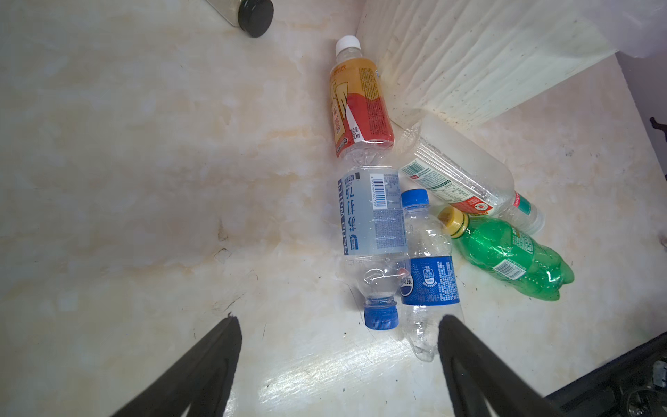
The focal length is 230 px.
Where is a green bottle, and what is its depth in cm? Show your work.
Location: (506, 256)
Endpoints: (439, 214), (562, 285)
Size in pixels = √((562 - 439)² + (285 - 214)²) = 142 px
Physical size ≈ 14.9 cm
Distance = focal length · physical size / size in pixels = 230 · 14.9 / 142 = 24.1 cm
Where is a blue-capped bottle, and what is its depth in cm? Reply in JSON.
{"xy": [372, 223], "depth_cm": 20.9}
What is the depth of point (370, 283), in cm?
20.6
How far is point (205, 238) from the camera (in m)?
0.22
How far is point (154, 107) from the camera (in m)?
0.23
